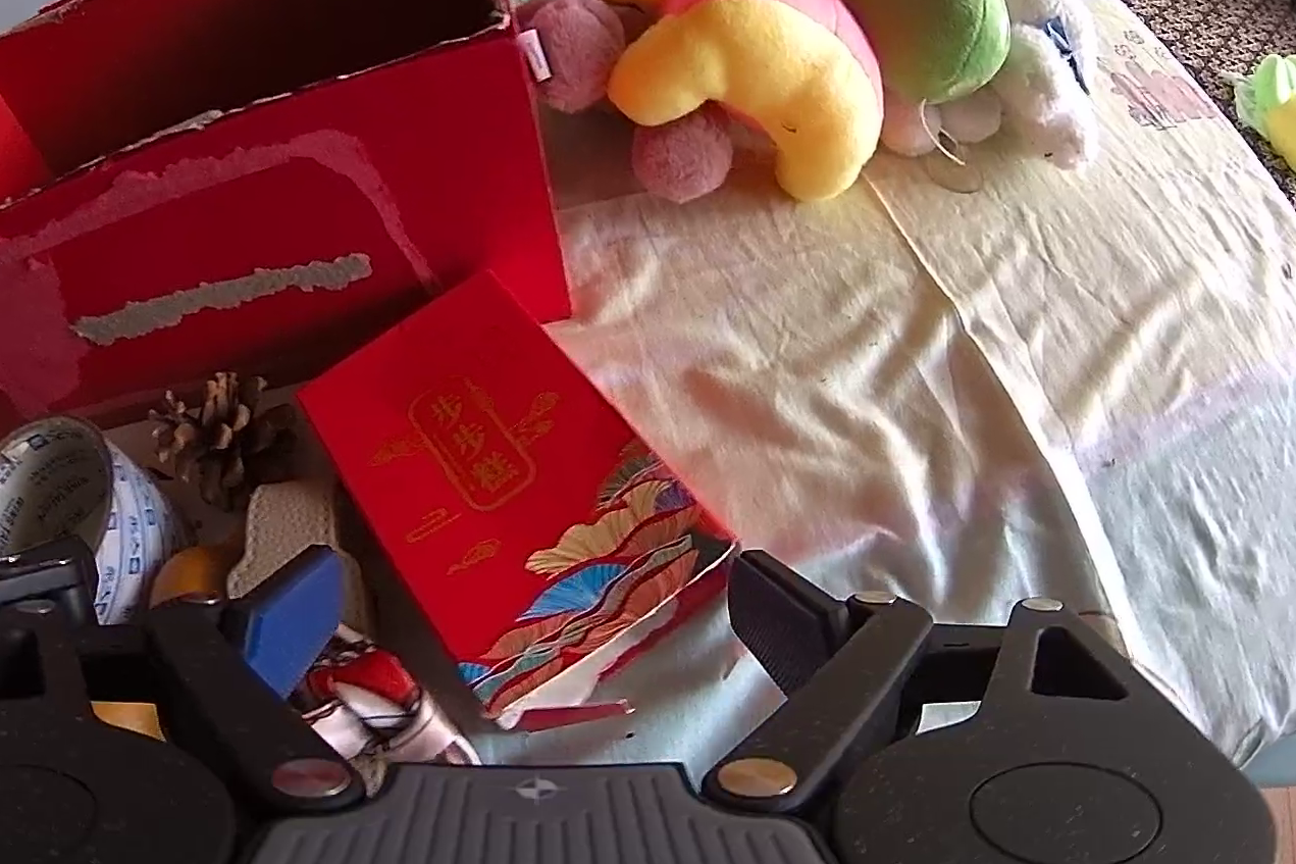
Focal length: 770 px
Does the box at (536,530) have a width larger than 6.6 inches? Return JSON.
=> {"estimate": false}
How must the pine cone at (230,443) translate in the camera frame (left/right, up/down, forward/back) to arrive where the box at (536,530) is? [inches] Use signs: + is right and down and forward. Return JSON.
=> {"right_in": 4.0, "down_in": 0.6, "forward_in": -2.2}
